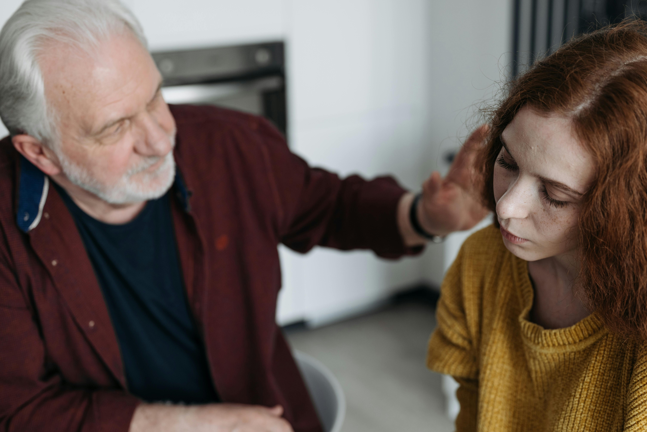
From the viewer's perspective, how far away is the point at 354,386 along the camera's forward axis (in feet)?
7.32

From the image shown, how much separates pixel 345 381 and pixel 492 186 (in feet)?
5.38

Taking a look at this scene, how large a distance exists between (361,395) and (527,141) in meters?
1.76

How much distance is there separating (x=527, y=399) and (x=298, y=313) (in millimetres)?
1842

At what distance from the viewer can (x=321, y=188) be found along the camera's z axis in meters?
1.30

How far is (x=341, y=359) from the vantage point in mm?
2420

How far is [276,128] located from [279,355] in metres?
0.52

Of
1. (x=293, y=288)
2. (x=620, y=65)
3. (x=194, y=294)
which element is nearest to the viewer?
(x=620, y=65)

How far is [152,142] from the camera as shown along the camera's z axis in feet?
3.45

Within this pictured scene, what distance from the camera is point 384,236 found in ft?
4.05

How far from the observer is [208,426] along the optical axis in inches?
40.3

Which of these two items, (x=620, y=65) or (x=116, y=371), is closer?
(x=620, y=65)

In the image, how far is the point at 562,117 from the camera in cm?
57

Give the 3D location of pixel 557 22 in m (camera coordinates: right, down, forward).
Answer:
(0.83, -0.69, 2.03)

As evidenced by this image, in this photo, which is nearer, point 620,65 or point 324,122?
point 620,65

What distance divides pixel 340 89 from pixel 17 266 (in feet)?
5.30

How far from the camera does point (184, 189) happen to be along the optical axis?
3.83 ft

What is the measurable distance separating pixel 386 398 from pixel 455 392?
1.16 meters

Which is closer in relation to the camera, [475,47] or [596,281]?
[596,281]

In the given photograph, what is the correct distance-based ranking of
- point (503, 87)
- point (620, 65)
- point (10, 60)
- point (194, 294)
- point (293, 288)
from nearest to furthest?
point (620, 65) < point (503, 87) < point (10, 60) < point (194, 294) < point (293, 288)

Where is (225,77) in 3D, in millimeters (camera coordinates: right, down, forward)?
(-368, -522, 2156)

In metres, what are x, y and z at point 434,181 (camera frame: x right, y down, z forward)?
(0.21, -0.06, 1.08)

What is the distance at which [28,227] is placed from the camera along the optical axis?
105 cm
